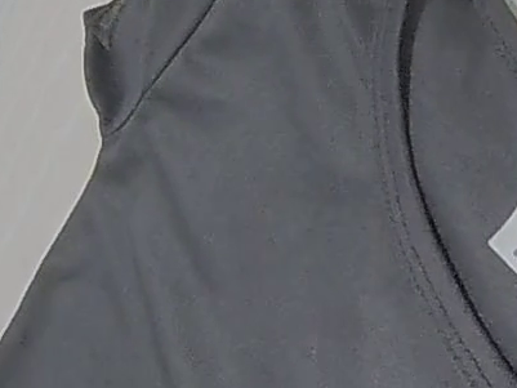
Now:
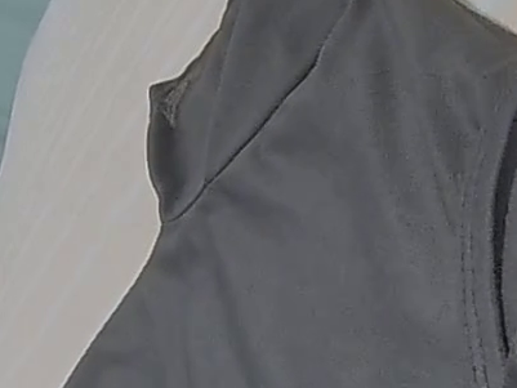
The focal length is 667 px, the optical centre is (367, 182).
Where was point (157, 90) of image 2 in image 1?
[91, 16]
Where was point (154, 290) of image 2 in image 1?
[98, 202]
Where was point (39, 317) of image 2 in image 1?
out of view
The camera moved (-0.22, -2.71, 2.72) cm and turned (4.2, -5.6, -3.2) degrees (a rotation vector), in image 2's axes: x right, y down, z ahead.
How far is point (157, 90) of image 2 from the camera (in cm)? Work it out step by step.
Same point in image 1: (91, 16)
Lens distortion: too large to triangulate
Depth ≈ 38.0 cm
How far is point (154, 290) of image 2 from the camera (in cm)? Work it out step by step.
Same point in image 1: (98, 202)
Lens distortion: too large to triangulate
Depth ≈ 34.3 cm
